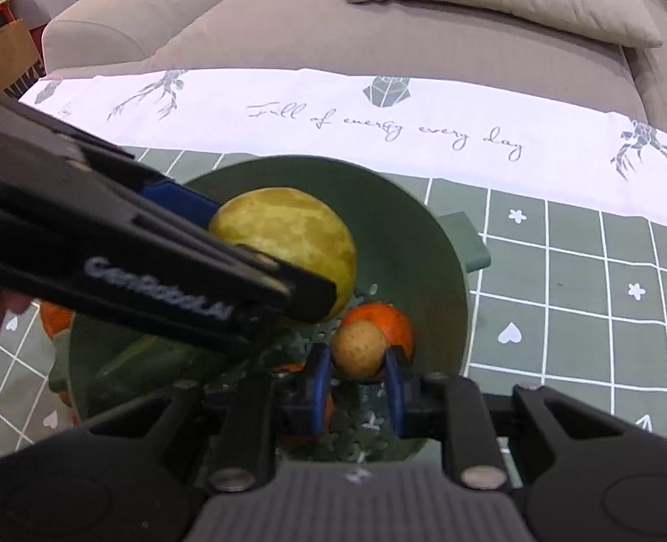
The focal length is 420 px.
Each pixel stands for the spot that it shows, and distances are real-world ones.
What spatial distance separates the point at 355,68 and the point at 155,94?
250mm

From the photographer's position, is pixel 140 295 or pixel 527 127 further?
pixel 527 127

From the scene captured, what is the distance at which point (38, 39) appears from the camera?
1.461m

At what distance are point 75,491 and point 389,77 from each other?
1.491 feet

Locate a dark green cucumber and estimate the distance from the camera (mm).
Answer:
(153, 361), 183 mm

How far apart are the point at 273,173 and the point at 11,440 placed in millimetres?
283

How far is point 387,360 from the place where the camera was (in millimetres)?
134

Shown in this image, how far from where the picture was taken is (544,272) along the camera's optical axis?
0.269m

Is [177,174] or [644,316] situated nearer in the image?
[644,316]

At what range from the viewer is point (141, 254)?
7.7 cm

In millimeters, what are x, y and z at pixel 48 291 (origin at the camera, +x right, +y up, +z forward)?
(-53, -4, 67)

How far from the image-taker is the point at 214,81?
46.5 cm

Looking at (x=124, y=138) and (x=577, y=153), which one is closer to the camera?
(x=577, y=153)

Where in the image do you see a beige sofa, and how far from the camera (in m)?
(279, 12), 0.563 m

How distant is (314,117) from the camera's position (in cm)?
39.6

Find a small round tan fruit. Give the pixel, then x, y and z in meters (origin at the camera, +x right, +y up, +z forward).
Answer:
(359,348), at (0.009, -0.026, 0.144)

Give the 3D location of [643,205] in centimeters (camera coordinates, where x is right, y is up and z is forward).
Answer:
(26.0, 5.3, 29.1)

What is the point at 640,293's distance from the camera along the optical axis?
0.247 metres

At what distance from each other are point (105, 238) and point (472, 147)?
0.336 metres

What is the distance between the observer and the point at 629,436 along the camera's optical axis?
5.7cm
